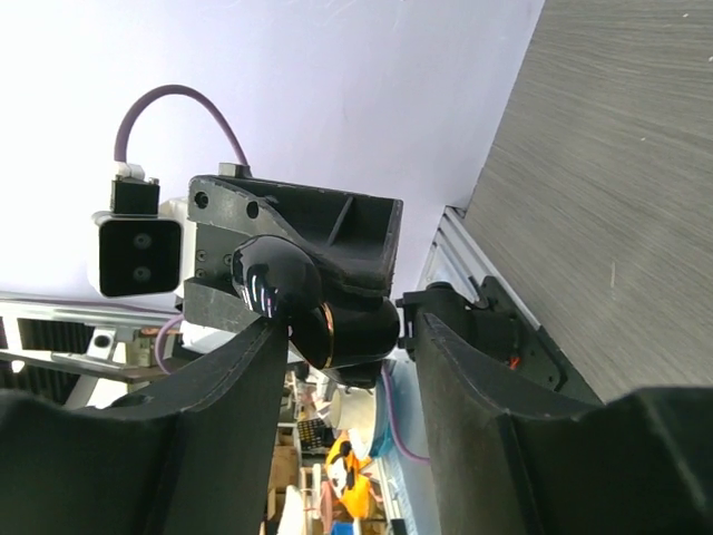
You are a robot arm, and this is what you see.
Seen from the camera, pixel (315, 73) lies further off than pixel (609, 181) by about 206 millimeters.
Seen from the camera, pixel (137, 135) lies further off than pixel (431, 303) by about 149 millimeters.
Seen from the camera, pixel (404, 99) lies further off than pixel (508, 276) by about 93 millimeters.
Pixel (29, 281) has a depth from the camera of 738 millimeters.
distance from pixel (431, 303) to pixel (609, 181) is roughly 216 millimeters
From pixel (29, 281) to pixel (404, 99) it is 697 millimeters.
